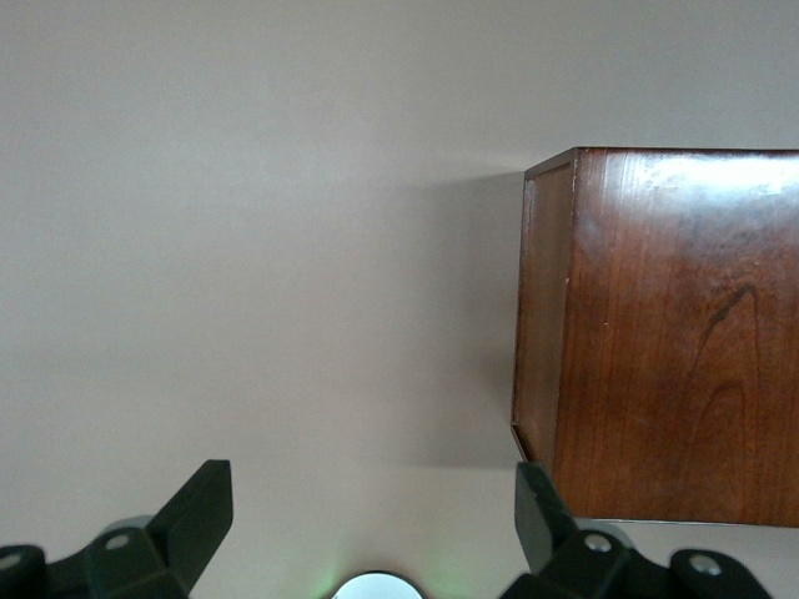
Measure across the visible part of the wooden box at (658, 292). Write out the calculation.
Actual span ~ 33.6 cm
Opposite edges: (654, 518), (661, 150)
Apparent span = sqrt((661 - 654)**2 + (518 - 150)**2) = 368 px
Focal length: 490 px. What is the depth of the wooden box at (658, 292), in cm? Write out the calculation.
Depth = focal length * actual span / apparent span = 490 * 33.6 / 368 = 44.7 cm
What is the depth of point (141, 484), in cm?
70.4
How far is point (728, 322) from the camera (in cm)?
42.1
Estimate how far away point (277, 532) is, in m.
0.71
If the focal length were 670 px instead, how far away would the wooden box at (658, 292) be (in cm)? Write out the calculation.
Depth = focal length * actual span / apparent span = 670 * 33.6 / 368 = 61.2 cm
